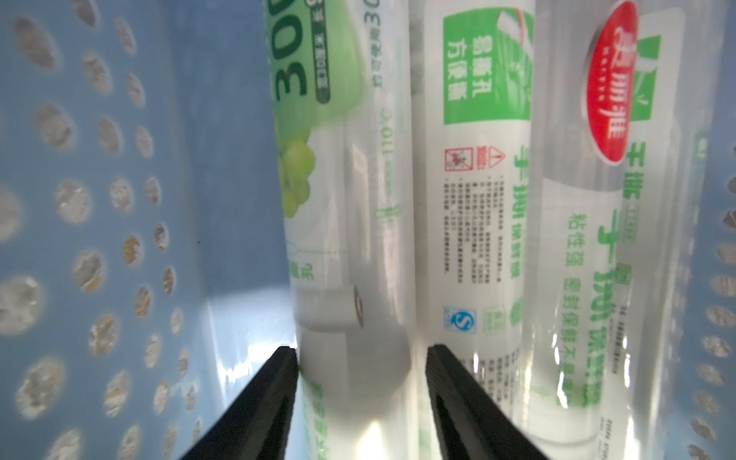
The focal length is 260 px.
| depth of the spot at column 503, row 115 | 8 centimeters |
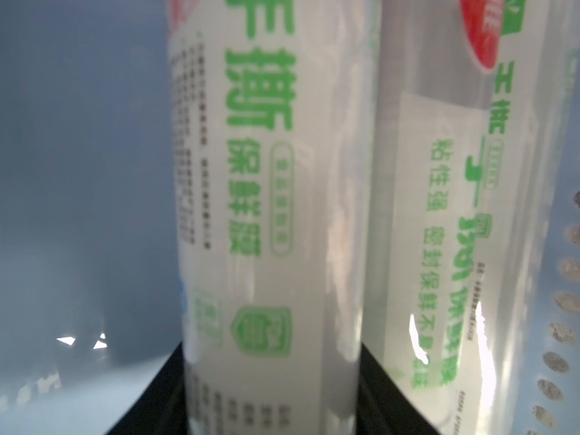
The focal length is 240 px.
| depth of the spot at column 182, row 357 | 8 centimeters |
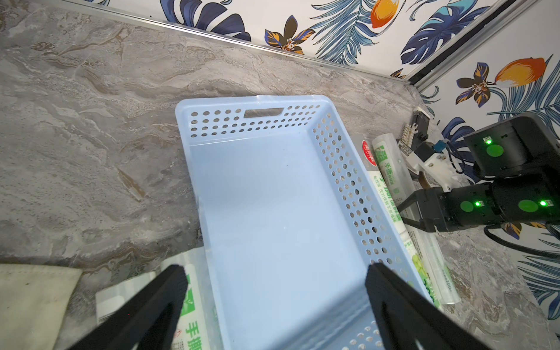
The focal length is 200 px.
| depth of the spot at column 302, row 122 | 38 centimeters |
